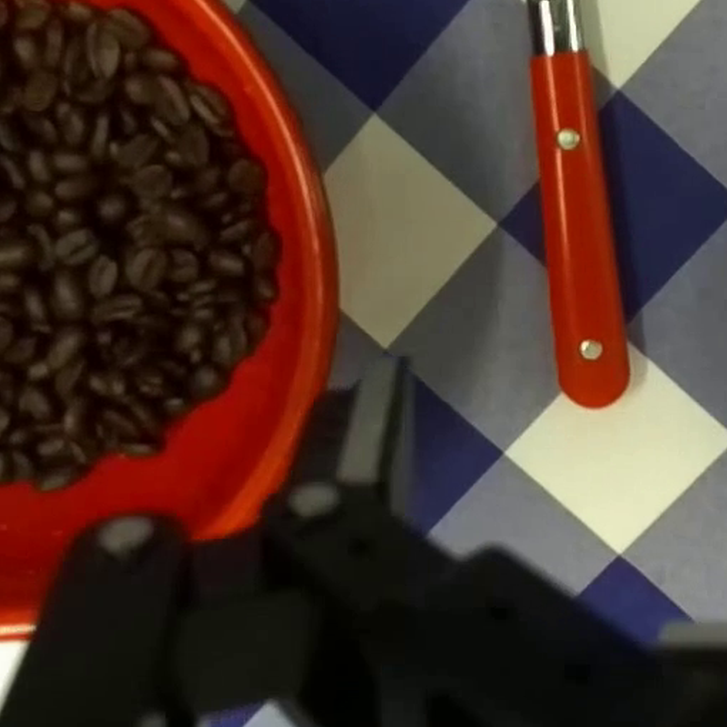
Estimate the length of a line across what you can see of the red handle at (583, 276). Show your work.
Real span ≈ 8.4 cm
Edge pixels: (561, 53), (596, 406)
Span in the image = √((596 − 561)² + (406 − 53)²) = 355 px
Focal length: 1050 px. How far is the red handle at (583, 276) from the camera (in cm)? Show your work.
Distance = focal length × real span ÷ span in the image = 1050 × 8.4 ÷ 355 = 24.8 cm
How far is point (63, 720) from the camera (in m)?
0.083
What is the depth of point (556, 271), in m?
0.248
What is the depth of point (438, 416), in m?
0.270
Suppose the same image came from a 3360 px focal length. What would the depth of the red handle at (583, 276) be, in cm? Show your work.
Distance = focal length × real span ÷ span in the image = 3360 × 8.4 ÷ 355 = 79.5 cm
